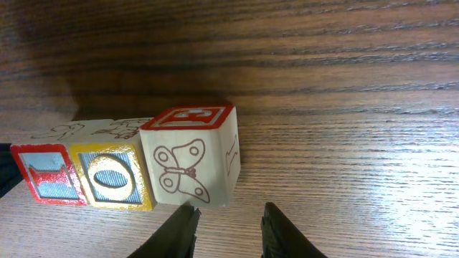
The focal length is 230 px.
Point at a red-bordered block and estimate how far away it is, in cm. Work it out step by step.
Position in the image: (198, 117)
Edge pixels: (151, 119), (226, 116)
Apparent span = √((226 − 151)² + (119 − 116)²) = 75 px
Real span ≈ 2.9 cm
Depth = focal length × real span ÷ apparent span = 230 × 2.9 ÷ 75 = 8.9 cm
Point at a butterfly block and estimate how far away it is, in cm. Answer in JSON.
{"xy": [190, 142], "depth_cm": 7.6}
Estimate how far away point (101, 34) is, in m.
0.103
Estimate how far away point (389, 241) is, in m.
0.107
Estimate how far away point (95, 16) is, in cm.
10.0
